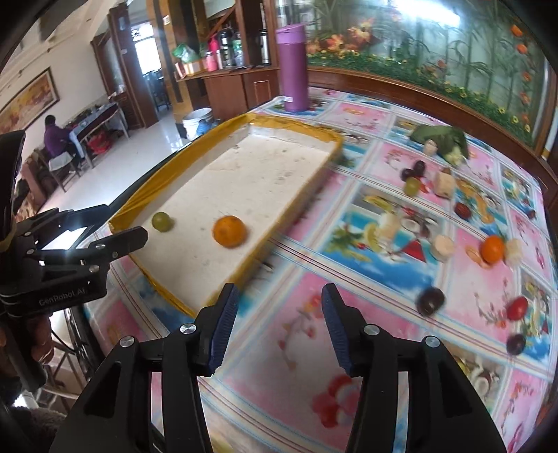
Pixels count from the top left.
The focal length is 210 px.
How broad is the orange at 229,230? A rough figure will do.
roughly 3cm
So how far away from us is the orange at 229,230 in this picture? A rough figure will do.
roughly 20cm
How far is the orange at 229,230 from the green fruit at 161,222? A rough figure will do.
roughly 10cm
